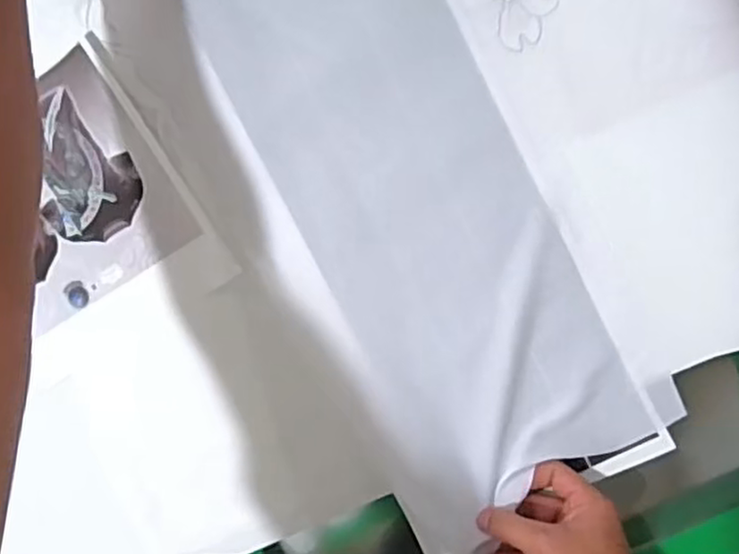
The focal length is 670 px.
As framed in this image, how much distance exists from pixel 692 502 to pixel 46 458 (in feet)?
1.840

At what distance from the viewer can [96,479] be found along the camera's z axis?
0.568 meters

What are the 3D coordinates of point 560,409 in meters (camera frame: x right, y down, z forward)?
(0.152, 0.107, 0.536)

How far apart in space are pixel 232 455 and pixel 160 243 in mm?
187

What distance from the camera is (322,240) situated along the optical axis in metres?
0.543

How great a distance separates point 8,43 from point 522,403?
16.76 inches

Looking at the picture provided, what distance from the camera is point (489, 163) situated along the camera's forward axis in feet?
1.727

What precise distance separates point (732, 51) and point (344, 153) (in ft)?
0.939

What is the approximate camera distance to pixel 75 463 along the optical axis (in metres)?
0.564

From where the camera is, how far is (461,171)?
53.0 cm

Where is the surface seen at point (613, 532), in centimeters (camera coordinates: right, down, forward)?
(17.3, 18.3, 47.6)

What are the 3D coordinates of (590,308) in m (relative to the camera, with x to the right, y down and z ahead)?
(0.174, 0.026, 0.536)

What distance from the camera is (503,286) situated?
536 mm

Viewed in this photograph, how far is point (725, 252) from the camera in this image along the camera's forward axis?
0.521 meters

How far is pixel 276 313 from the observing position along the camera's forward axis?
0.548 metres

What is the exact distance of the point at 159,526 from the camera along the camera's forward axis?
56.9cm

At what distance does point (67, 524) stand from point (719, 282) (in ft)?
1.884

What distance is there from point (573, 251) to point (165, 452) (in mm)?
376
